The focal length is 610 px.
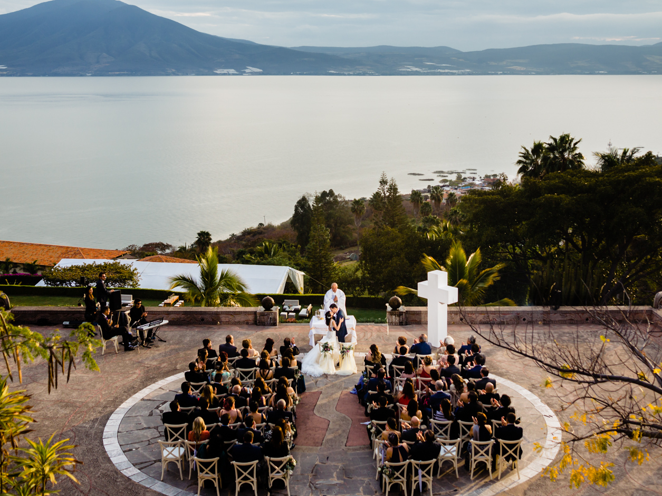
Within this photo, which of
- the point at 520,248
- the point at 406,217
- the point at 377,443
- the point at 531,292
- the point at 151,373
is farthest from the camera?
the point at 406,217

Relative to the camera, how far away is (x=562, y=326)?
1740 centimetres

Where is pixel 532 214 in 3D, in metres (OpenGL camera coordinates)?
(9.70, 1.60, -29.47)

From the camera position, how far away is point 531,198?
2994 cm

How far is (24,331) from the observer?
262 inches

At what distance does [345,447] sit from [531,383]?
16.1 feet

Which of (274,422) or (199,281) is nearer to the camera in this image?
(274,422)

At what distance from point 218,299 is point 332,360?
688 centimetres

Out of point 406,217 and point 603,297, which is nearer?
point 603,297

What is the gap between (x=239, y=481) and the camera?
30.9ft

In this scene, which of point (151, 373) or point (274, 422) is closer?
point (274, 422)

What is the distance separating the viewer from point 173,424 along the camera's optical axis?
10393 mm

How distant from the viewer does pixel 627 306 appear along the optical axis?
802 inches

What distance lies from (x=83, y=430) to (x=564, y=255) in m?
24.8

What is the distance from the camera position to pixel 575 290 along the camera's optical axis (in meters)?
19.0

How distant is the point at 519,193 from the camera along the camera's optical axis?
30.3 meters

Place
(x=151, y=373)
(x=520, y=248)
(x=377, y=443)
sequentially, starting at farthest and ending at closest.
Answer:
(x=520, y=248) > (x=151, y=373) > (x=377, y=443)

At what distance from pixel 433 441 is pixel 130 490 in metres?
4.84

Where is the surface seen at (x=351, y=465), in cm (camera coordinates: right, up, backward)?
(35, -370, -1046)

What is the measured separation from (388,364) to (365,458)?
328cm

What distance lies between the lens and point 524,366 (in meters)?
14.6

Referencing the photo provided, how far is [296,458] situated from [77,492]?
3.55m

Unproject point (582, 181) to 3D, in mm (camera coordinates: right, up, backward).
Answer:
(11448, 3020, -27839)
